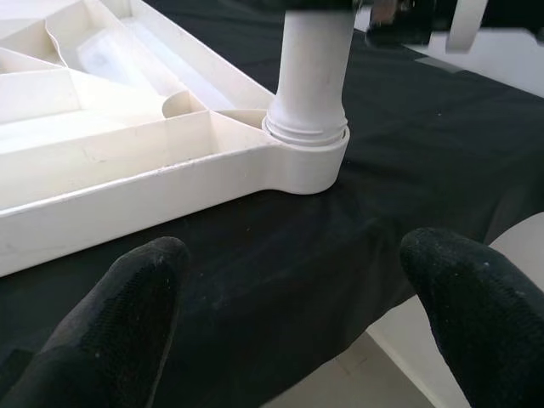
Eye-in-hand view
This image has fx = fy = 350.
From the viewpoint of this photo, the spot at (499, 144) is 302 mm away.
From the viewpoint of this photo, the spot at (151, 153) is 197 mm away.
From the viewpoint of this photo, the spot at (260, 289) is 174 mm away.
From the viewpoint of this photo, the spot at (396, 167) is 255 mm away.
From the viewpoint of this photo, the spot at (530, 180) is 291 mm away.
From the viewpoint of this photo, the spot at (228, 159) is 184 mm away.
